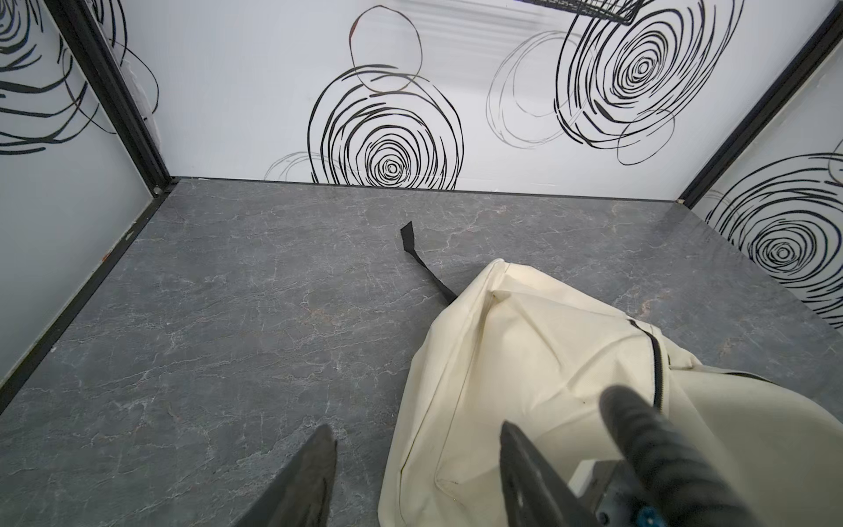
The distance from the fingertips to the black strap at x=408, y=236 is forty-two centimetres.
